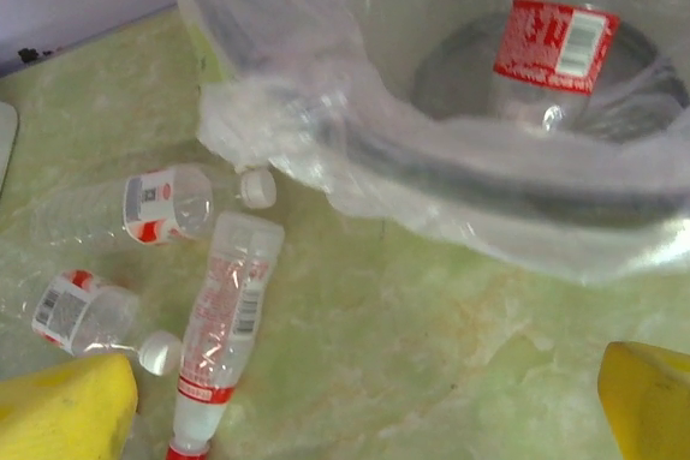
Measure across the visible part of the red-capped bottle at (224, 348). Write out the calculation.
True size ≈ 5.1 cm
Endpoints: (184, 337), (249, 355)
Size in the image = √((249 − 184)² + (355 − 337)²) = 67 px
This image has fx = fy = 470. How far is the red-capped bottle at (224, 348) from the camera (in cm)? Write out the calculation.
Distance = focal length × true size ÷ size in the image = 470 × 5.1 ÷ 67 = 35.8 cm
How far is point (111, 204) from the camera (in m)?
0.400
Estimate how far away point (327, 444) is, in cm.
35.5
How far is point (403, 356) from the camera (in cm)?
35.8
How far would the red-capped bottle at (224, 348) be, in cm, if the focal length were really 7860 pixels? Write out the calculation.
Distance = focal length × true size ÷ size in the image = 7860 × 5.1 ÷ 67 = 598.3 cm
